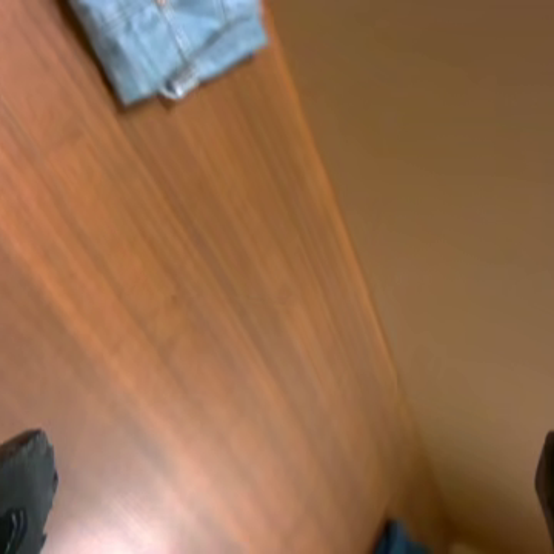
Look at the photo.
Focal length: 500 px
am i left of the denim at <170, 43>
nope
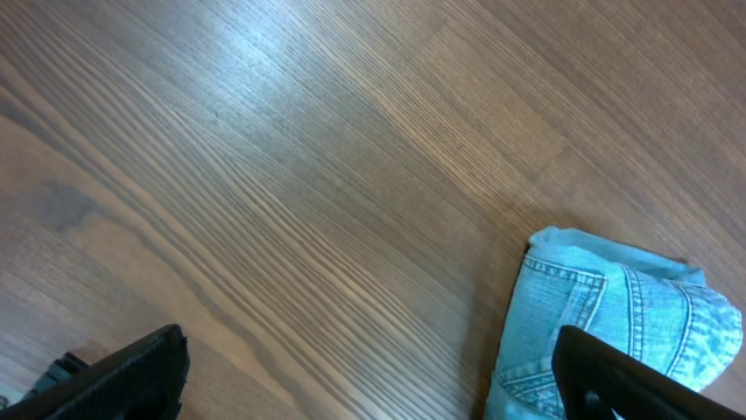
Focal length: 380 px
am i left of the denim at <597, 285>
yep
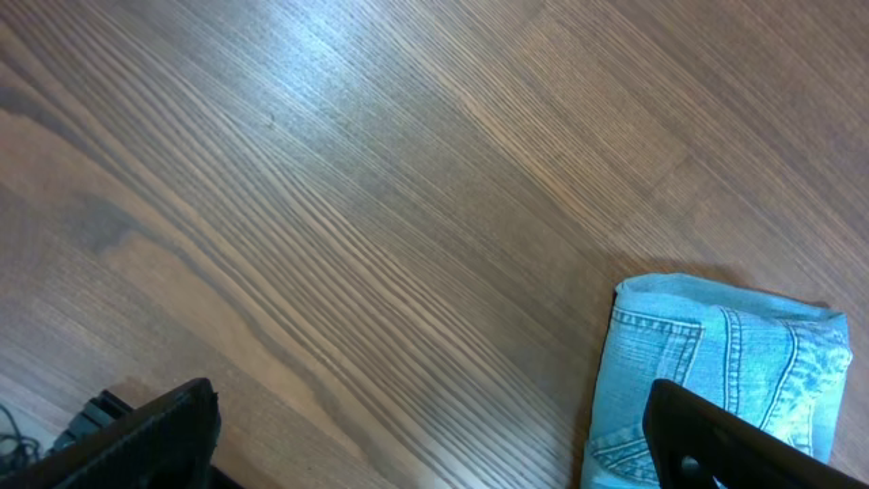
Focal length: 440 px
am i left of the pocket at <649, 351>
yep
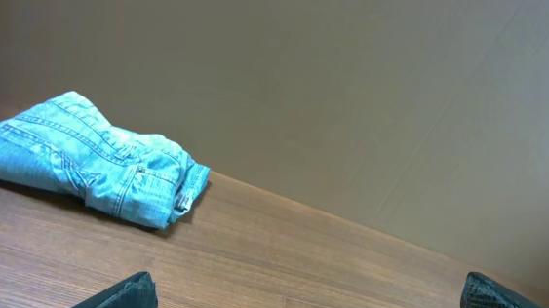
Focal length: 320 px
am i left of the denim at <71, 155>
nope
